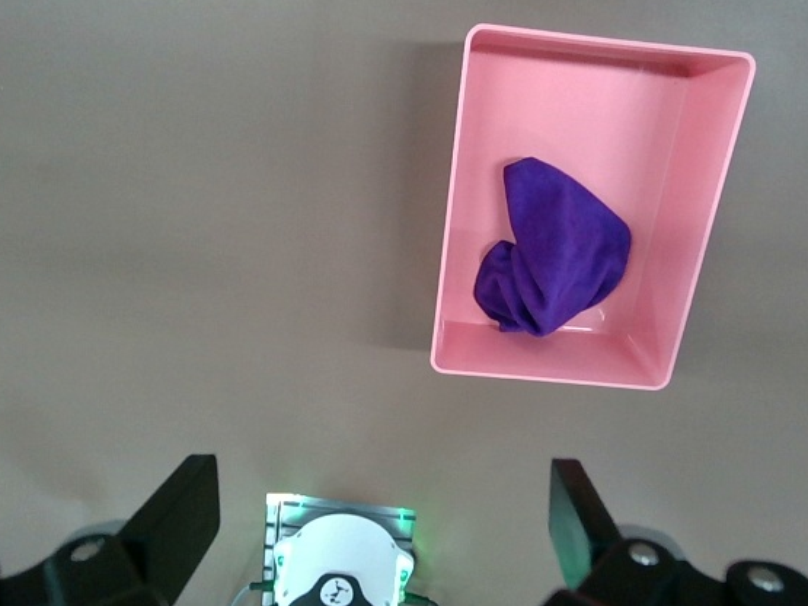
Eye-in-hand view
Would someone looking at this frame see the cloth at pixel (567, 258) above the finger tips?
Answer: yes
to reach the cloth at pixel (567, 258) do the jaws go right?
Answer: yes
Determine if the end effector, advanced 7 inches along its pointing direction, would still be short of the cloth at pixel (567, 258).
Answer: yes
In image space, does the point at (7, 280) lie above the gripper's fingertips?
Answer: yes
